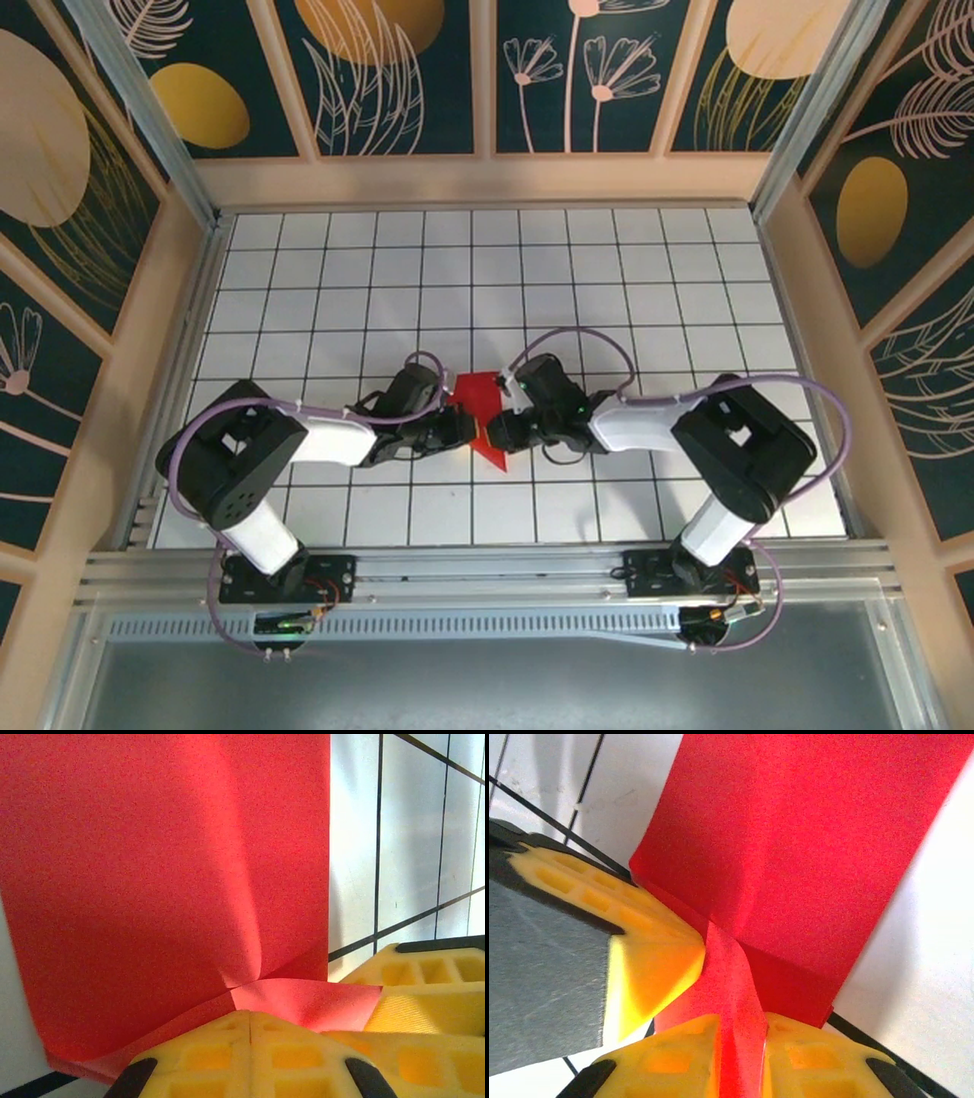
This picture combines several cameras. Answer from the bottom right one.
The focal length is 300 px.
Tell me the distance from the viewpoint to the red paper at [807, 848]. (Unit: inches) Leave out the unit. 3.6
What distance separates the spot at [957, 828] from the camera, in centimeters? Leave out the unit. 7.4
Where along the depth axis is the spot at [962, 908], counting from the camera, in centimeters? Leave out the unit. 7.3
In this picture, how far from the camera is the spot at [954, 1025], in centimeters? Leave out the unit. 7.3
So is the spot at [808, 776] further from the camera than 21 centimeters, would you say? no
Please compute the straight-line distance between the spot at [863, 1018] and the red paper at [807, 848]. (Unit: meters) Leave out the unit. 0.052
